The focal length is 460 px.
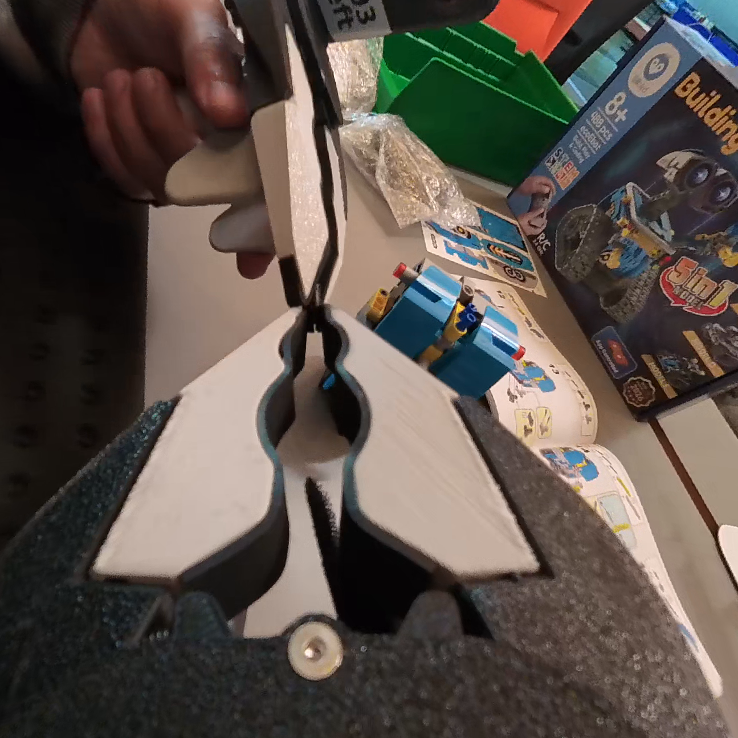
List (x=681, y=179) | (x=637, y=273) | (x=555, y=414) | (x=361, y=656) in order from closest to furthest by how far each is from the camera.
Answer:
(x=361, y=656) < (x=555, y=414) < (x=681, y=179) < (x=637, y=273)

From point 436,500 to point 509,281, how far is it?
47.8 cm

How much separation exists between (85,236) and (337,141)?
0.152 meters

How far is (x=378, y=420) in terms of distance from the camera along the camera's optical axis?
0.296ft

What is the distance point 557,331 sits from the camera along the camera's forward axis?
0.515m

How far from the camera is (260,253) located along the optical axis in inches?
7.27

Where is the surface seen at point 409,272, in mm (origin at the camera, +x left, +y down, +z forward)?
(-18, -48, 227)

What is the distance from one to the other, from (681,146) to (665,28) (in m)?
0.118

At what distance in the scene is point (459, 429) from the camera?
0.089 m

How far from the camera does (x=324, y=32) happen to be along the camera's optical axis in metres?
0.218

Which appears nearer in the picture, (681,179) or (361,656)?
(361,656)

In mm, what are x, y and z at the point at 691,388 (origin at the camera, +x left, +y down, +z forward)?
(-293, 17, 459)

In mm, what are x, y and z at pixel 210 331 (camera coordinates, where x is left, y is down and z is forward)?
(102, -24, 281)

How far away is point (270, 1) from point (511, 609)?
0.583ft

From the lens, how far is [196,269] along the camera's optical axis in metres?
0.299

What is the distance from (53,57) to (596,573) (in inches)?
11.59

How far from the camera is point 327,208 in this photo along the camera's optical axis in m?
0.176

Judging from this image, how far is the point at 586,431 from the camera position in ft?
1.392

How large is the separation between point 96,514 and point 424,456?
0.180 ft

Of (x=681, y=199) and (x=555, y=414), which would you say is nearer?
(x=555, y=414)

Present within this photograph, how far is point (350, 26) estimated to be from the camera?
0.706 ft

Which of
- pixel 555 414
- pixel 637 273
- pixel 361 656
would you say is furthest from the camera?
pixel 637 273
